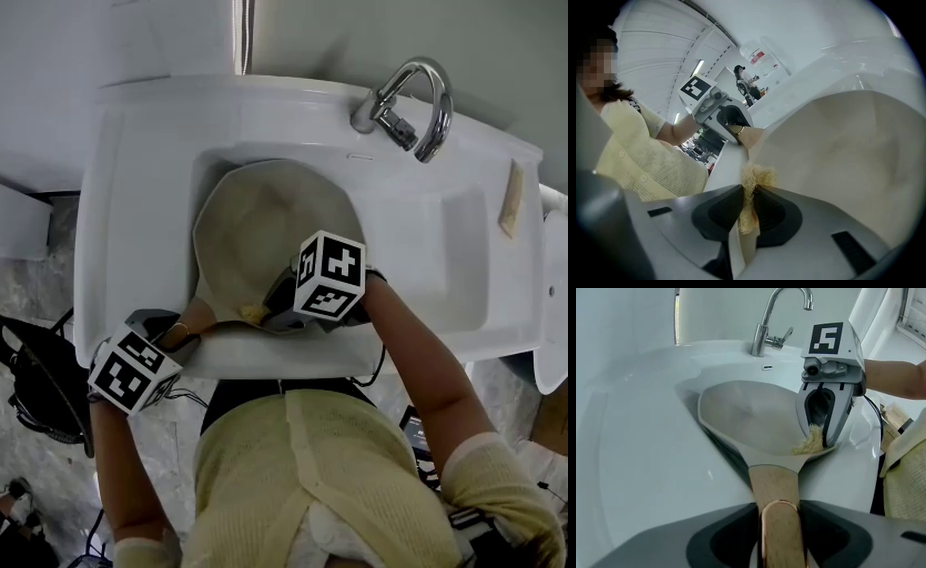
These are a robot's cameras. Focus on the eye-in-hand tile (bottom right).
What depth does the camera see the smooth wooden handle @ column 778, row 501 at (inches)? Approx. 3.4 inches
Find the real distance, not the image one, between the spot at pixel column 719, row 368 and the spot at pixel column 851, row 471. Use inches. Approx. 14.4 inches
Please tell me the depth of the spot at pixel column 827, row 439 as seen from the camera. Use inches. Approx. 5.9 inches
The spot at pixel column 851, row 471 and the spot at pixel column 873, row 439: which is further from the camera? The spot at pixel column 873, row 439
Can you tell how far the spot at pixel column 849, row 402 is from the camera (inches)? Approx. 5.4 inches
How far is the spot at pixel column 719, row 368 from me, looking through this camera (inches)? Approx. 12.5 inches
